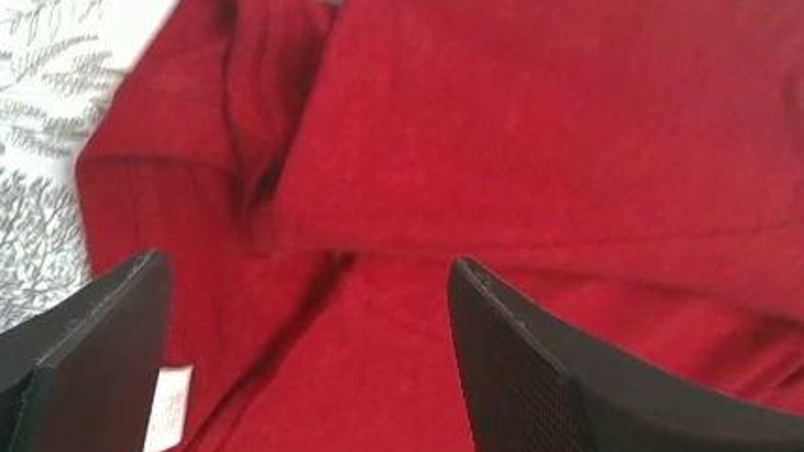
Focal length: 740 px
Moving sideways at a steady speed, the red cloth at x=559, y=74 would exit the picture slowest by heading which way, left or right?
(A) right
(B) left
B
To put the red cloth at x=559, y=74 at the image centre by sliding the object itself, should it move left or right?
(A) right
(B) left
B
